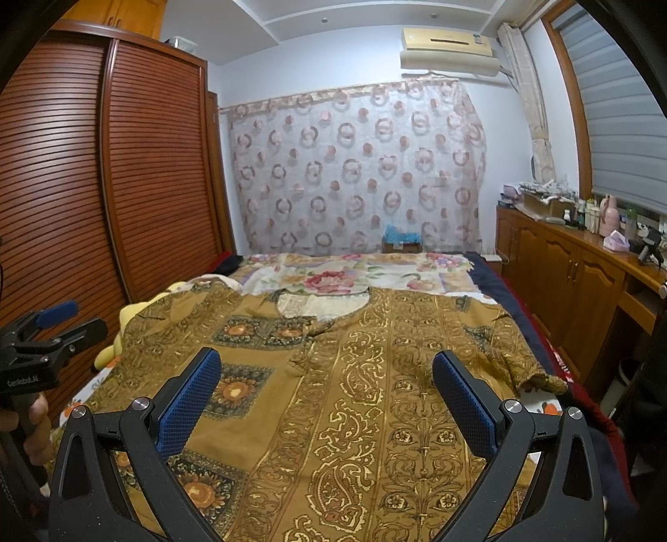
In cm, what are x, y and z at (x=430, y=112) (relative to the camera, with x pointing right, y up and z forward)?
(85.5, 134.6, 168.0)

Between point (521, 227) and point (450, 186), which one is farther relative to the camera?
point (450, 186)

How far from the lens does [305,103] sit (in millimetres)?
1855

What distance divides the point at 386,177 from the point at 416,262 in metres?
0.957

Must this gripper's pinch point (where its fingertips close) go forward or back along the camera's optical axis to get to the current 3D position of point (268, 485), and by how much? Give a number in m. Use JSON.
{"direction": "forward", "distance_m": 0.032}

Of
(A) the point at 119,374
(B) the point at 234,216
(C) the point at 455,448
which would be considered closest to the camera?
(C) the point at 455,448

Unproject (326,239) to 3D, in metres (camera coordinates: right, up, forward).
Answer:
(-0.004, 0.323, 2.279)

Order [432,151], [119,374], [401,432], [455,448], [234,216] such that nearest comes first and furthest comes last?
[455,448]
[401,432]
[119,374]
[432,151]
[234,216]

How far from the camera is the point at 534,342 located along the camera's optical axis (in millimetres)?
602

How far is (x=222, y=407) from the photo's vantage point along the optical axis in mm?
259

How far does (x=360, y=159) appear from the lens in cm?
197.7

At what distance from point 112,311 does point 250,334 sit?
778 mm

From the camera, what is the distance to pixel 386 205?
2.076 m

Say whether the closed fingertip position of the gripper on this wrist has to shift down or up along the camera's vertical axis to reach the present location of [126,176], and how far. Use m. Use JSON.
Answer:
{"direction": "up", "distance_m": 0.440}

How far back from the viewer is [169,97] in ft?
2.837

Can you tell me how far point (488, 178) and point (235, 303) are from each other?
7.280ft

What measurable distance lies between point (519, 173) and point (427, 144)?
909 millimetres

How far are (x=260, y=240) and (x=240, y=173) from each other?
68.2 centimetres

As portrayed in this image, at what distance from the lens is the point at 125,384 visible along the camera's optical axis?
276mm

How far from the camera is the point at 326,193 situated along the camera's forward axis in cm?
213.3

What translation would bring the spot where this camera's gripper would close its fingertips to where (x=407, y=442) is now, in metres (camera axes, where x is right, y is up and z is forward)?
(0.076, -0.120, 0.069)

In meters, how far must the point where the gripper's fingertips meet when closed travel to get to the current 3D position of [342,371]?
0.194

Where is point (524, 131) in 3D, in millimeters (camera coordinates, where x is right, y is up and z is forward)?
(1758, 1288, 1490)

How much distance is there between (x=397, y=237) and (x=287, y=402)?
76.82 inches

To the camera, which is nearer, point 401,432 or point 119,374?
point 401,432

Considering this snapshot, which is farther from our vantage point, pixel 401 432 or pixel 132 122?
pixel 132 122

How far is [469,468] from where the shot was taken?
0.501 ft
